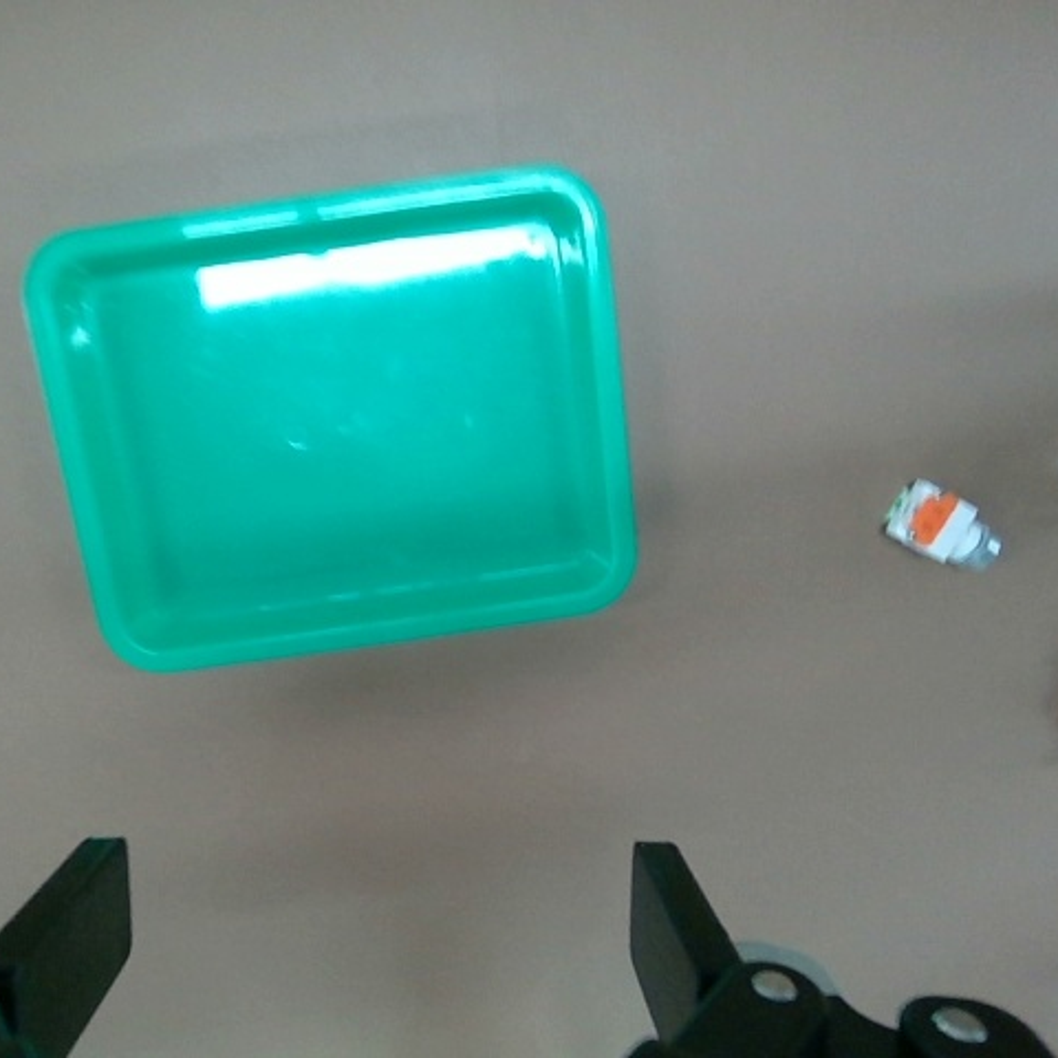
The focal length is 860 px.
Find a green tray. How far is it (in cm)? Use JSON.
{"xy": [338, 419], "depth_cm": 52.4}
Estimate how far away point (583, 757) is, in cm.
57.7
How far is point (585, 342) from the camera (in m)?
0.51
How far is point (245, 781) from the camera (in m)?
0.57
